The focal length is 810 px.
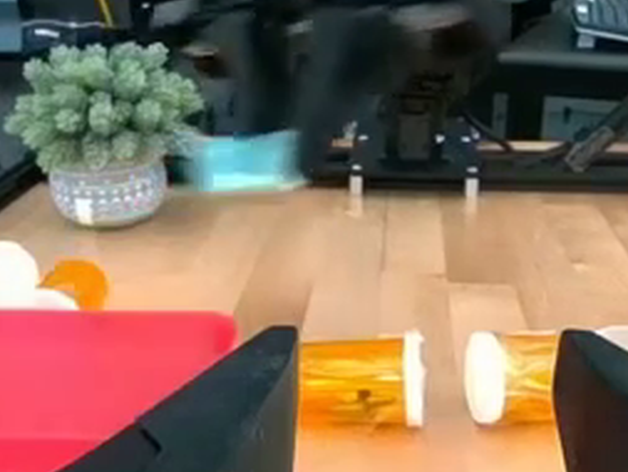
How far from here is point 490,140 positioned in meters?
0.80

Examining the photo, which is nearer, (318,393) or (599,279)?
(318,393)

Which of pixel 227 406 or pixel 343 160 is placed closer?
pixel 227 406

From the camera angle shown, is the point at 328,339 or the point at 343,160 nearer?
the point at 328,339

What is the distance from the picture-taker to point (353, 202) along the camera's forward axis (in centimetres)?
72.8

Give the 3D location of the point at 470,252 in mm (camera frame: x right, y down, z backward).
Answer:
(123, 12, -620)

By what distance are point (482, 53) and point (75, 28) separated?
75.54 inches

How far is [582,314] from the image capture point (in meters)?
0.52

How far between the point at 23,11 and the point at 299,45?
5.837 feet

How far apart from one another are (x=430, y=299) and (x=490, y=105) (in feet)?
2.08

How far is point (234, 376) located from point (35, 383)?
33.5 centimetres

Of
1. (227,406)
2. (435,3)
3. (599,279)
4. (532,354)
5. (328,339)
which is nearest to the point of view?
(227,406)

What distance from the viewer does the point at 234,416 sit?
7.9cm

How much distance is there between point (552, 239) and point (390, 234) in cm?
13.0

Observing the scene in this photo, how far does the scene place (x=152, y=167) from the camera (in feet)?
2.18

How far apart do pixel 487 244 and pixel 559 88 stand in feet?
1.71

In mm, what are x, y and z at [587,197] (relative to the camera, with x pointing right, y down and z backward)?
(256, -36, -737)

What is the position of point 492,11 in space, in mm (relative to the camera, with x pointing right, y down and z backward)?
(83, -103, -364)

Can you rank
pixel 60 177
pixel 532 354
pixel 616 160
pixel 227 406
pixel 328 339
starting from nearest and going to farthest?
pixel 227 406
pixel 532 354
pixel 328 339
pixel 60 177
pixel 616 160

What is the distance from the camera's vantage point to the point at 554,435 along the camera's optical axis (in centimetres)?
39.7

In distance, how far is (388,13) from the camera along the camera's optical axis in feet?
1.21

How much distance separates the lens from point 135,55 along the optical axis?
65.2cm

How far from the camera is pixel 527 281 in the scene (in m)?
0.56
